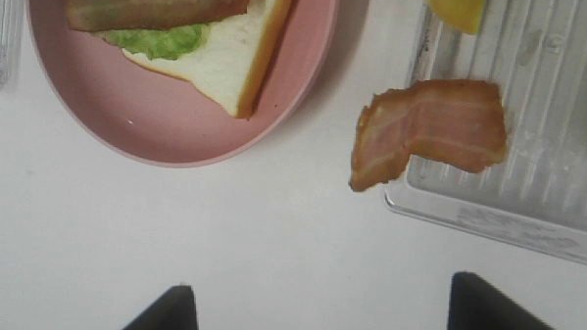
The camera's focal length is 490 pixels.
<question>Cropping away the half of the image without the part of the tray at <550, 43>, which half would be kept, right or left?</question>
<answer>right</answer>
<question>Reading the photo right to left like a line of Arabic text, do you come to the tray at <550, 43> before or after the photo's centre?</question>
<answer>before</answer>
